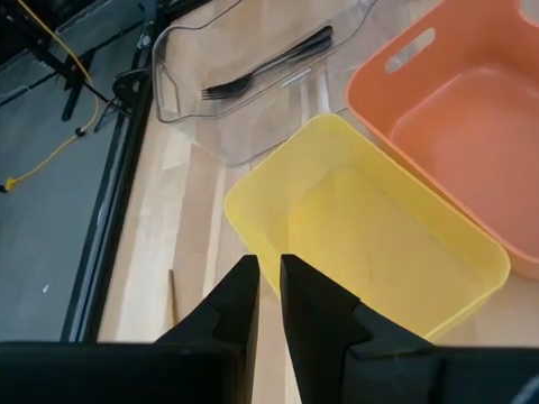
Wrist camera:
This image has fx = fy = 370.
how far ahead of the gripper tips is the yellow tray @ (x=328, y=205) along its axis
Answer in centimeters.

Approximately 22.9 centimeters.

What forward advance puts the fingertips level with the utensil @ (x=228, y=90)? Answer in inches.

Approximately 16.4 inches.

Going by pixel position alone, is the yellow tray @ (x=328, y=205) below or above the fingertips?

Above.

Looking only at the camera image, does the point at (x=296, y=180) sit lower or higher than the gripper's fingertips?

Higher.

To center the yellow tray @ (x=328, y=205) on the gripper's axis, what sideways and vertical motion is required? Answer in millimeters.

Right by 79 millimeters; down by 63 millimeters.

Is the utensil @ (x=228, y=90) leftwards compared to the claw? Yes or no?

Yes.

